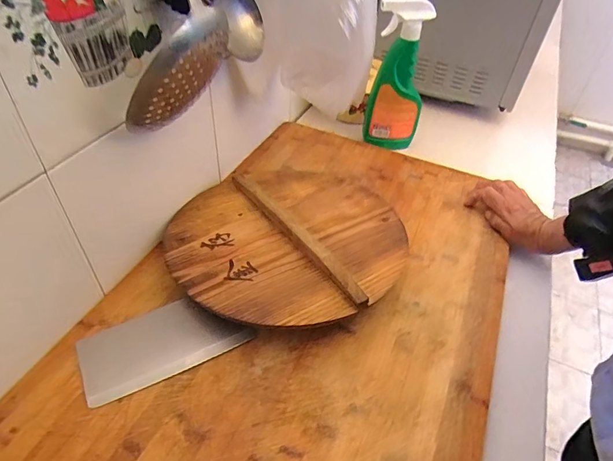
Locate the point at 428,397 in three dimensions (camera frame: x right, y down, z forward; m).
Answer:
(0.127, 0.173, 0.432)

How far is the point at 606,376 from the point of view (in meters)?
0.285

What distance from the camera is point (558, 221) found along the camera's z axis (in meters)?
0.575

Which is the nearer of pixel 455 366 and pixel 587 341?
pixel 455 366

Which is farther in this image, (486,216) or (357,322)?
(486,216)

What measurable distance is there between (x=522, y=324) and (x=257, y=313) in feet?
1.143

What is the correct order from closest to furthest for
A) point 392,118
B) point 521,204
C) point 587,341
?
point 521,204
point 392,118
point 587,341

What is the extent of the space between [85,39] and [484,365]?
520mm

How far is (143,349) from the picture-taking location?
17.64 inches

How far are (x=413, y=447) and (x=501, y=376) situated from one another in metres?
0.167

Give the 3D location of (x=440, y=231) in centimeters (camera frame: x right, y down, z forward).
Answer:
(19.8, 0.1, 61.3)

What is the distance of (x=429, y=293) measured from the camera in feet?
1.736

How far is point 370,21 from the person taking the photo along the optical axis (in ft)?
1.742

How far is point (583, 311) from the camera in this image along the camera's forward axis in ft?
4.943

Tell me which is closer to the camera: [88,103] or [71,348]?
[88,103]

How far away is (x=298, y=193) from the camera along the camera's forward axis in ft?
2.041

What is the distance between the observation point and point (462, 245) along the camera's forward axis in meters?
0.591

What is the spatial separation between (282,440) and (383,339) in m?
0.160

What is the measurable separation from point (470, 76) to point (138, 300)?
772 millimetres

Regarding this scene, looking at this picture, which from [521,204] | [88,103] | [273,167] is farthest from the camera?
[273,167]

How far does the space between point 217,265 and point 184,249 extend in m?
0.054

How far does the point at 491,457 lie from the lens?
0.428 meters

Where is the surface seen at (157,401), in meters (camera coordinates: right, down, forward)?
(-0.150, 0.171, 0.417)
